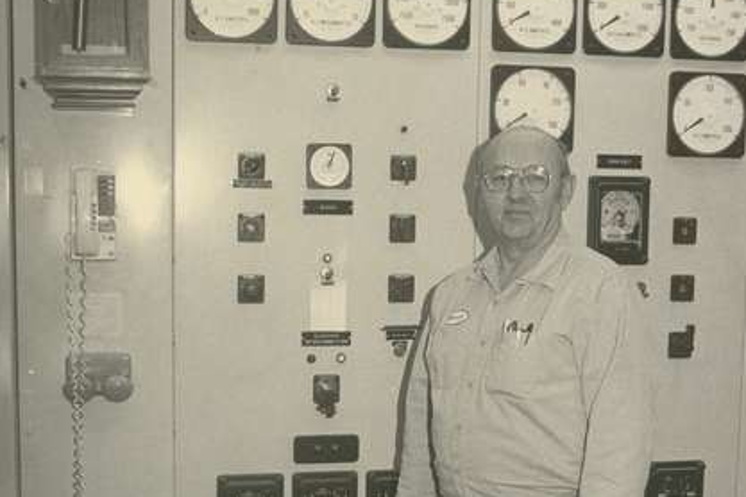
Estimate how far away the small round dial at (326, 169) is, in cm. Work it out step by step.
Opposite edges: (329, 143), (329, 190)
True size ≈ 13.2 cm
Size in pixels = 190 - 143 = 47 px
Focal length ≈ 1050 px
Distance = focal length · true size / size in pixels = 1050 · 13.2 / 47 = 294.9 cm
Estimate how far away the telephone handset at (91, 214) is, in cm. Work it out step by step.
Opposite edges: (94, 169), (93, 260)
True size ≈ 24.4 cm
Size in pixels = √((94 - 93)² + (260 - 169)²) = 91 px
Distance = focal length · true size / size in pixels = 1050 · 24.4 / 91 = 281.5 cm
